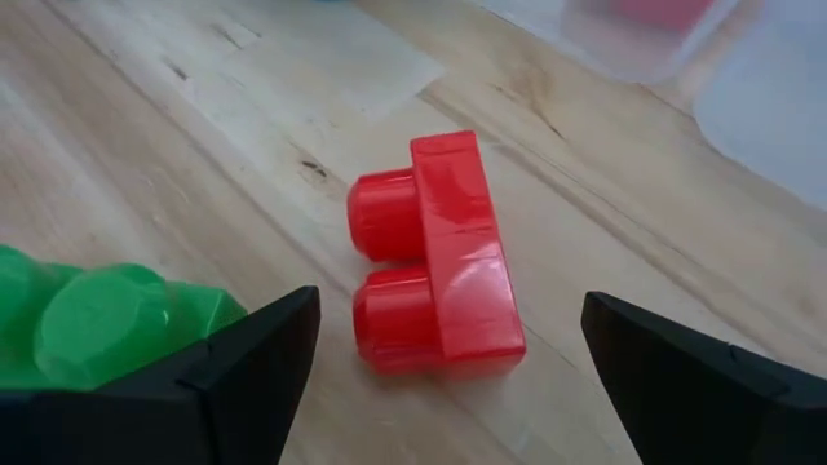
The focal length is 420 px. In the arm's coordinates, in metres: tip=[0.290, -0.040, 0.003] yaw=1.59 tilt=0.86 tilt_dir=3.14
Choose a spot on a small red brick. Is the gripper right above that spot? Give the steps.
Small red brick: pixel (439, 273)
Going straight down, the gripper lands at: (454, 304)
Gap right in the picture ≈ -0.005 m
Gap up in the picture ≈ 0.003 m
Picture right, in the arm's axes = (cos(yaw), sin(yaw)) = (cos(1.59), sin(1.59)) = (-0.019, 1.000)
Picture up, in the arm's axes = (-sin(yaw), cos(yaw)) = (-1.000, -0.019)
Move = gap right × picture right + gap up × picture up = -0.005 × (-0.019, 1.000) + 0.003 × (-1.000, -0.019) = (-0.003, -0.005) m
Goal = tip + move = (0.290, -0.040) + (-0.003, -0.005) = (0.287, -0.045) m
Length of the move = √((-0.003)² + (-0.005)²) = 0.006 m
Lined up (within 0.02 m)? 0.006 < 0.02, so yes
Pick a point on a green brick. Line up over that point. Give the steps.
Green brick: pixel (91, 324)
Going straight down, the gripper lands at: (454, 304)
Gap right in the picture ≈ -0.075 m
Gap up in the picture ≈ -0.013 m
Picture right, in the arm's axes = (cos(yaw), sin(yaw)) = (cos(1.59), sin(1.59)) = (-0.019, 1.000)
Picture up, in the arm's axes = (-sin(yaw), cos(yaw)) = (-1.000, -0.019)
Move = gap right × picture right + gap up × picture up = -0.075 × (-0.019, 1.000) + (-0.013) × (-1.000, -0.019) = (0.014, -0.075) m
Goal = tip + move = (0.290, -0.040) + (0.014, -0.075) = (0.304, -0.115) m
Length of the move = √(0.014² + (-0.075)²) = 0.076 m
Lined up already (within 0.02 m)? 0.076 ≥ 0.02, so no
